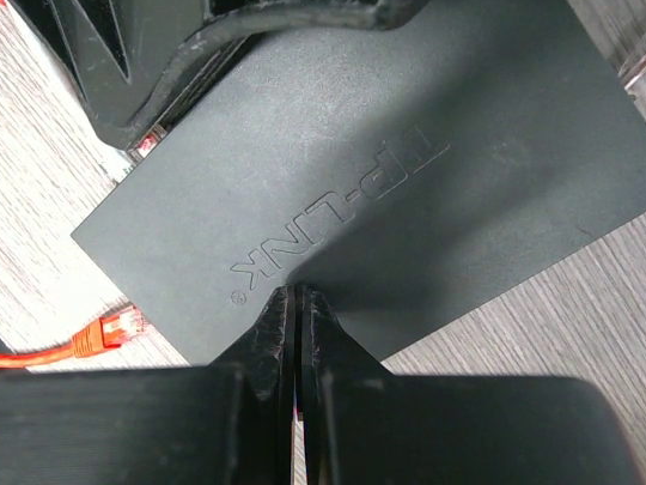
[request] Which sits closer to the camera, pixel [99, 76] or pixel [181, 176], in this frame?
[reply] Between pixel [181, 176] and pixel [99, 76], the nearer to the camera turns out to be pixel [99, 76].
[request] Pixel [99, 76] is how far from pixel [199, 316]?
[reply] The real-world distance between pixel [199, 316] and pixel [99, 76] is approximately 8.3cm.
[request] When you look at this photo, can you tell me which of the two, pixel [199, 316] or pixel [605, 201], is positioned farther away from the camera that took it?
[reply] Comparing pixel [199, 316] with pixel [605, 201], the object at greater depth is pixel [199, 316].
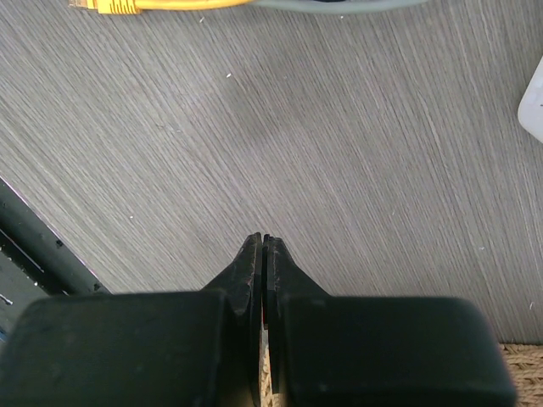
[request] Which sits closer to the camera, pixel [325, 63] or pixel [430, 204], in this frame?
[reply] Between pixel [430, 204] and pixel [325, 63], the nearer to the camera turns out to be pixel [325, 63].
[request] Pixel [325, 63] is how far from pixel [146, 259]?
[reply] The real-world distance between pixel [146, 259] and pixel [325, 63] is approximately 19.7cm.
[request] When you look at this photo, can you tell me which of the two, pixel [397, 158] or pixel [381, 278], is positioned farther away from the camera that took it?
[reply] Comparing pixel [397, 158] with pixel [381, 278], the object at greater depth is pixel [381, 278].
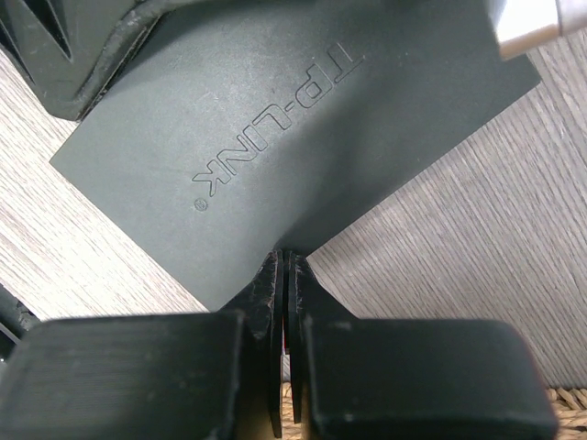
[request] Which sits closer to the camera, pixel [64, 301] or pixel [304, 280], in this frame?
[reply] Between pixel [304, 280] and pixel [64, 301], the nearer to the camera turns out to be pixel [304, 280].
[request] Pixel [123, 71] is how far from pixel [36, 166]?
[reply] The real-world distance between pixel [36, 166] and pixel [123, 71] is approximately 8.2cm.
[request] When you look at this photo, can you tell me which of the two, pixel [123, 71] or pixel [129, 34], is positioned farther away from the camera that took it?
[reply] Comparing pixel [123, 71] with pixel [129, 34], the object at greater depth is pixel [123, 71].
